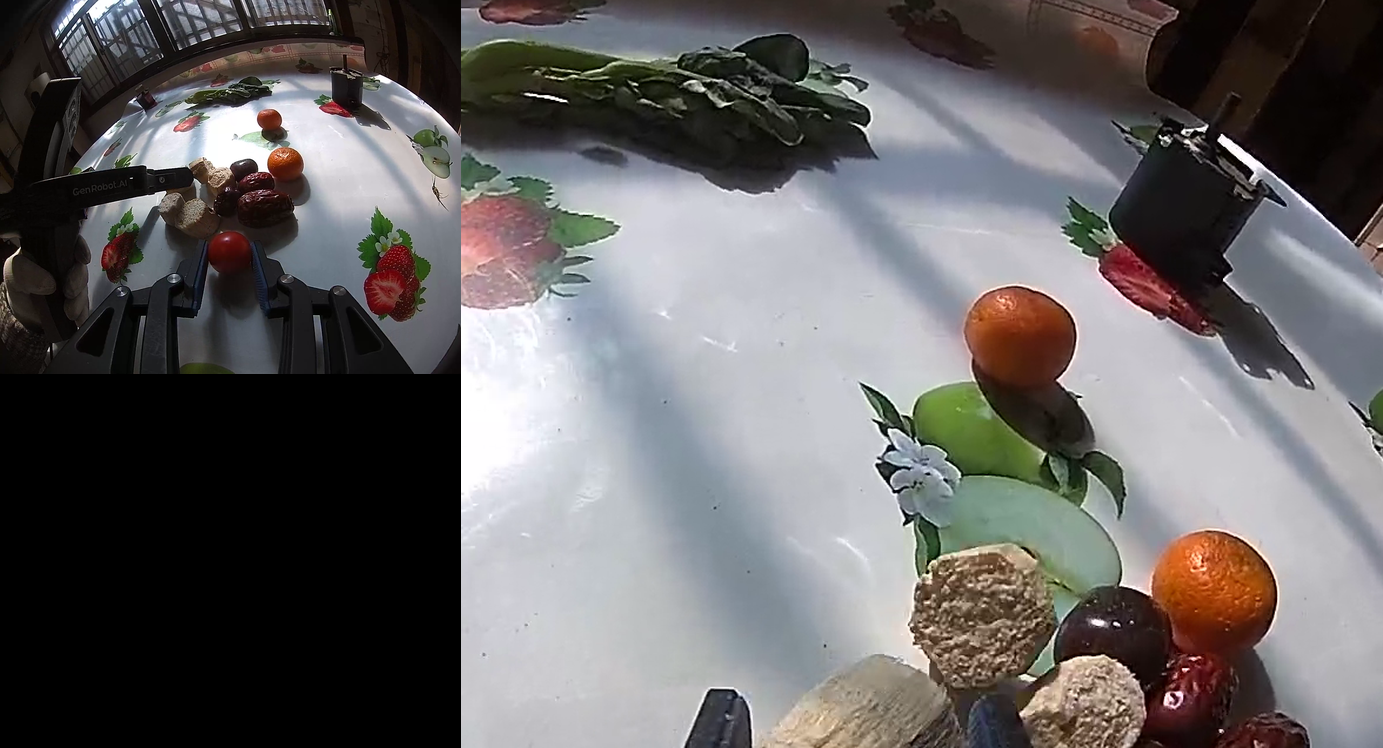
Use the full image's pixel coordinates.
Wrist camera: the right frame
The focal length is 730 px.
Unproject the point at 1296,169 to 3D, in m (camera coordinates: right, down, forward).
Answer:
(0.714, -0.426, 1.225)

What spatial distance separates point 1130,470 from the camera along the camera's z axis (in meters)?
0.21

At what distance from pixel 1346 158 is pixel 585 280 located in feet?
4.84

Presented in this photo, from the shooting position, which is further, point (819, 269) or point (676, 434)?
point (819, 269)

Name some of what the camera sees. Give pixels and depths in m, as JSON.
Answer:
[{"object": "black box", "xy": [1184, 202], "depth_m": 0.301}]

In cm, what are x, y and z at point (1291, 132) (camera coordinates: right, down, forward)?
(66.9, -47.1, 115.1)

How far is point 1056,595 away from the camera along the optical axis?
16.2cm

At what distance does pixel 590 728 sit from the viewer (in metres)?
0.10

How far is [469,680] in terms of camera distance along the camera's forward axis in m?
0.10

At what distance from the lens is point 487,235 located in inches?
7.24

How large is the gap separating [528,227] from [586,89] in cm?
7.7

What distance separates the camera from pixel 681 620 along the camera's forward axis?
0.12 meters

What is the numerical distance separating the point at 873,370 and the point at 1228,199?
194 mm

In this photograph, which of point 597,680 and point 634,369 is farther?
point 634,369

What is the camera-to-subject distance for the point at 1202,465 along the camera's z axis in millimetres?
222

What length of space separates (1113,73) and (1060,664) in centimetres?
52.7

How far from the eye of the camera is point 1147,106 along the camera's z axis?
0.52 metres

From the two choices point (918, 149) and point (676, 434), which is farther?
point (918, 149)
